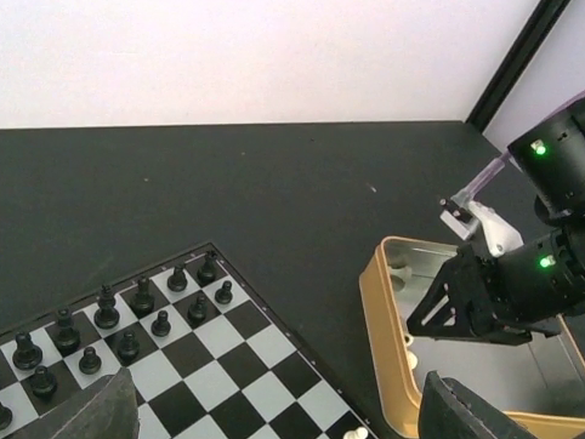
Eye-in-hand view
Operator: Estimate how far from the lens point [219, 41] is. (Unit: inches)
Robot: ~22.9 inches
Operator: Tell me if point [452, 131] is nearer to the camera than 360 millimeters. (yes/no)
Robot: No
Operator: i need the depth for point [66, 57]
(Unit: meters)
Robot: ~0.517 meters
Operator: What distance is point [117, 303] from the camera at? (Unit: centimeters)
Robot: ~38.5 centimeters
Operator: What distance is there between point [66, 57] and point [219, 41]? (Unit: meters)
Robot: ~0.175 meters
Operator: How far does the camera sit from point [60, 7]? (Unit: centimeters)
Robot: ~47.9 centimeters
